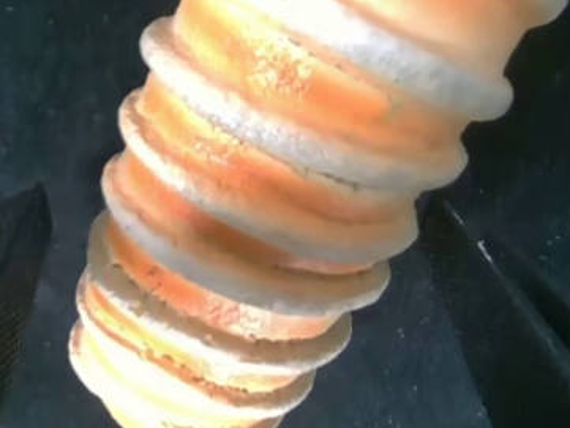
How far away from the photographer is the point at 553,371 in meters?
0.087

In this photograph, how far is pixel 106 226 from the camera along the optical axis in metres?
0.103

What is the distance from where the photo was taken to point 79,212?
12.8cm

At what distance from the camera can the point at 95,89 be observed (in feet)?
0.361

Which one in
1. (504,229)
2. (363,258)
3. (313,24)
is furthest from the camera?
(504,229)

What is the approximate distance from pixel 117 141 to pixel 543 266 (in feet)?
0.350

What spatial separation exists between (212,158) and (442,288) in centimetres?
6.8

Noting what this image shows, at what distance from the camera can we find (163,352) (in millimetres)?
108

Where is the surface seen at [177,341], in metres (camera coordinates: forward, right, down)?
(0.103, -0.022, 0.026)

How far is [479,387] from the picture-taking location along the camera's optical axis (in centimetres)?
10.9

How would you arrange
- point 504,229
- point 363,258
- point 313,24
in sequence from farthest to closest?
point 504,229 > point 363,258 > point 313,24

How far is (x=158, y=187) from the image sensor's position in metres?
0.090

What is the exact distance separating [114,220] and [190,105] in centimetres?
3.3

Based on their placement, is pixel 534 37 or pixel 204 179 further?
pixel 534 37

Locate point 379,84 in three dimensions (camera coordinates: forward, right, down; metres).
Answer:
(0.078, 0.013, -0.018)

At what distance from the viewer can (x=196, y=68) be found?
80mm

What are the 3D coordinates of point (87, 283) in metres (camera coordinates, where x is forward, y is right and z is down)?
(0.112, -0.045, 0.016)

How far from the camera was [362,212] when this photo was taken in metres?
0.090

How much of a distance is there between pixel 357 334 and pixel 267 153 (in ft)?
0.272

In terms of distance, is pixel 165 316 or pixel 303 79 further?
pixel 165 316

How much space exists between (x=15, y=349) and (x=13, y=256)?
0.062 feet
